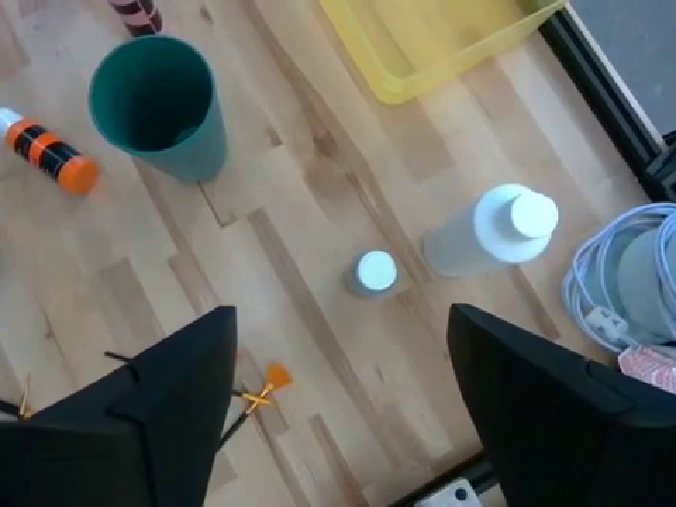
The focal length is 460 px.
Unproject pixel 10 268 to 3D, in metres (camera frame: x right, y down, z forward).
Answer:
(-0.297, 0.014, 0.396)

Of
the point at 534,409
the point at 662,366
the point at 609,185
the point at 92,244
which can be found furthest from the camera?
the point at 609,185

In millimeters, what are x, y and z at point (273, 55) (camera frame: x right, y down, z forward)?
(-62, -190, 434)

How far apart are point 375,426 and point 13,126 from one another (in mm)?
410

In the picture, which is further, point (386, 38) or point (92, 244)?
point (386, 38)

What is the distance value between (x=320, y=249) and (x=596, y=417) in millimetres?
357

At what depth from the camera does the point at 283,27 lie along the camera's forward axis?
17.25 inches

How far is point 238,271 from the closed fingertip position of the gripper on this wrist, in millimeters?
312

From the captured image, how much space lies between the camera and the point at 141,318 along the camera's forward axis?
0.398m

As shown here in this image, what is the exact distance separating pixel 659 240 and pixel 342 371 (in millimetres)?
258

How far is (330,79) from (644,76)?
133.6 cm

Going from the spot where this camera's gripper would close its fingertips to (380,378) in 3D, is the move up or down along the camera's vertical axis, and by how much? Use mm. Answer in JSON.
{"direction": "down", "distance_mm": 91}

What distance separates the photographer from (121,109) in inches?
13.07

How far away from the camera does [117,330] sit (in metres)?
0.395

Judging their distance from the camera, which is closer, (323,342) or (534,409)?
(534,409)

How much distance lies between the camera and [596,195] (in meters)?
0.435

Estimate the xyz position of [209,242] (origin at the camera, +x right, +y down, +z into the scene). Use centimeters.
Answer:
(-11.7, -1.0, 40.9)

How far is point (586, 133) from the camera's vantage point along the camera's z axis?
0.441 m

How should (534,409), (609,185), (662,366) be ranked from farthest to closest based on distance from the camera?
(609,185)
(662,366)
(534,409)

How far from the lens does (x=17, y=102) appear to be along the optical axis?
0.415 meters

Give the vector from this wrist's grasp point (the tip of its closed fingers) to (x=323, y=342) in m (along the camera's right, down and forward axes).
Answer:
(-0.017, 0.061, 0.295)

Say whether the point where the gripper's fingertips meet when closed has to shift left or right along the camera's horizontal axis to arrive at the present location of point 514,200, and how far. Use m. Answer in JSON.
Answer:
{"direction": "right", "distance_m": 0.096}

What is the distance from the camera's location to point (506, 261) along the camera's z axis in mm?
288

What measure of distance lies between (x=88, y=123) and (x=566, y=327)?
1.567 ft

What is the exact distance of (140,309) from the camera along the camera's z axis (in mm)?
399

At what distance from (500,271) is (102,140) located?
15.23 inches
